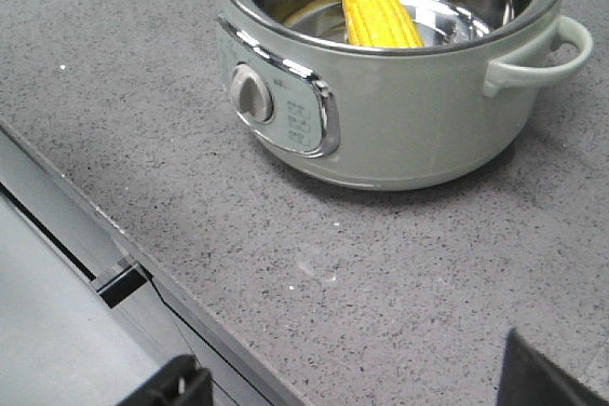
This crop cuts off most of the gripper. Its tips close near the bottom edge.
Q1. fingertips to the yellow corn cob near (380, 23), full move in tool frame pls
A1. Looks like 2.2 cm right, 8.4 cm up and 31.4 cm forward.

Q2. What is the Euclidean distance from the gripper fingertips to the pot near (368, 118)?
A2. Estimated at 23.9 cm.

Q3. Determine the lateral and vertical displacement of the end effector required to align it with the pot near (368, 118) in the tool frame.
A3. The sideways and vertical offset from the gripper's axis to the pot near (368, 118) is 1.2 cm right and 2.8 cm up.

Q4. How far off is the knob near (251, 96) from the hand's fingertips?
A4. Close to 27.3 cm.

